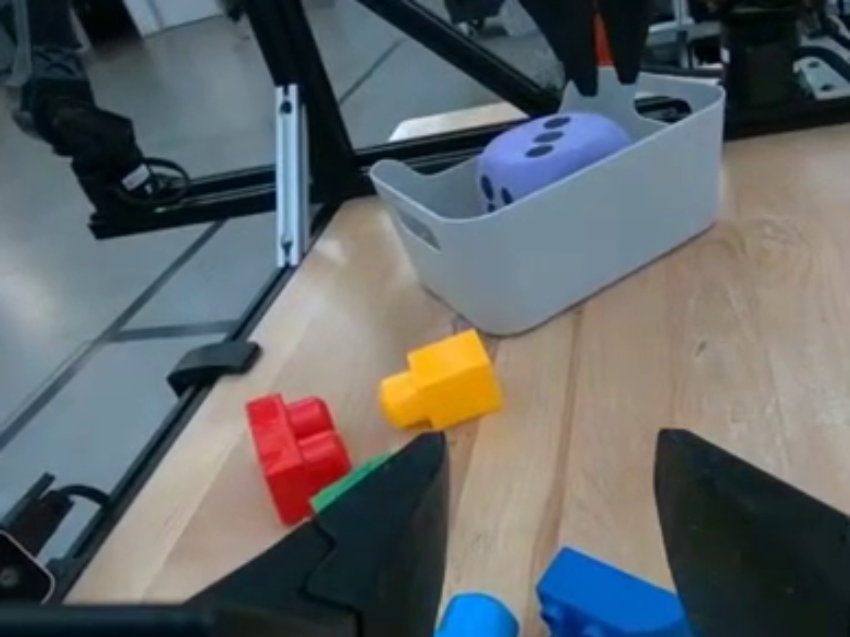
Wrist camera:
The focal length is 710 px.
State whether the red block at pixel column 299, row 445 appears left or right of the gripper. Left
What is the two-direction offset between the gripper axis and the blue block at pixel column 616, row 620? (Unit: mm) Right: 32 millimetres, down: 104 millimetres
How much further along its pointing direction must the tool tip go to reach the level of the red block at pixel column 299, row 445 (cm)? 19.6 centimetres
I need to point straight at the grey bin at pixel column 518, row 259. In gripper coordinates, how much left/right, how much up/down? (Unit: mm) Right: 9 millimetres, down: 40 millimetres
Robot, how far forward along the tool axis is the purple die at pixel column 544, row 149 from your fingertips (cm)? 31.4 centimetres
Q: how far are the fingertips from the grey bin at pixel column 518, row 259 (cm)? 27.8 centimetres
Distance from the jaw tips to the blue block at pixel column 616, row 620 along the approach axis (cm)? 7.8 centimetres
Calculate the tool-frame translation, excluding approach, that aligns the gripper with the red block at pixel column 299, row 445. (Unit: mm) Left: 96 millimetres, down: 108 millimetres
